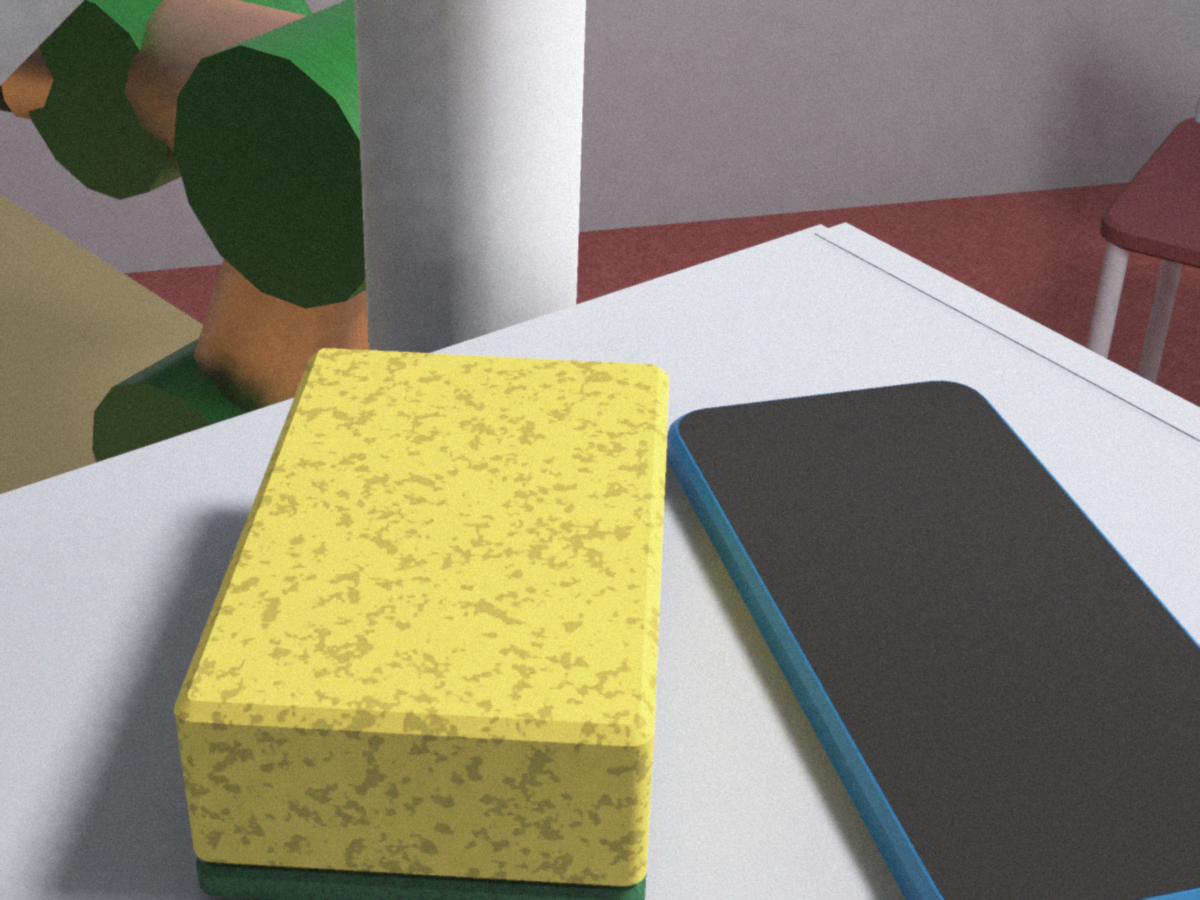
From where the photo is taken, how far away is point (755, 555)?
12.35 inches

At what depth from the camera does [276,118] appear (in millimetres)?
603

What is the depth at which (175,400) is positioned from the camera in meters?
0.707

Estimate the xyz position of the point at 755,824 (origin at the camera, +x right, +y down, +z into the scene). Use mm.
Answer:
(24, 57, 269)

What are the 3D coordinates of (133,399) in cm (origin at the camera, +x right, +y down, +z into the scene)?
(-19.2, -2.1, 72.3)

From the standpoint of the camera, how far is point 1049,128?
10.598ft

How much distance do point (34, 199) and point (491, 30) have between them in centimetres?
260.8

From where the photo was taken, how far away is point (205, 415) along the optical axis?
27.68 inches

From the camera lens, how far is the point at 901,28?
304.5cm

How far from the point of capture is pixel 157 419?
2.361 ft

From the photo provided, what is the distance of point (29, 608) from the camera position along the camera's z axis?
0.309 m

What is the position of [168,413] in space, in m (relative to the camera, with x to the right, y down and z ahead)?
(-0.175, -0.015, 0.714)

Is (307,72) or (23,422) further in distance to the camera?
(23,422)

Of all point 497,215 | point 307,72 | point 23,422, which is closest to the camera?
point 497,215

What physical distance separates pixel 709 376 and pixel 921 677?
113 millimetres

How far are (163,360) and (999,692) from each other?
528 millimetres

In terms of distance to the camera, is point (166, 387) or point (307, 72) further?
point (166, 387)

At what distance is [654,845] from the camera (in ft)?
0.869

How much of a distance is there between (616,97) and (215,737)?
110.92 inches

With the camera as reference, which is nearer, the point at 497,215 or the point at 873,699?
the point at 873,699

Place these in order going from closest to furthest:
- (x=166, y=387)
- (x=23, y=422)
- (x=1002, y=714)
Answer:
(x=1002, y=714)
(x=166, y=387)
(x=23, y=422)

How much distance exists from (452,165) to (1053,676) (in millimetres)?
188
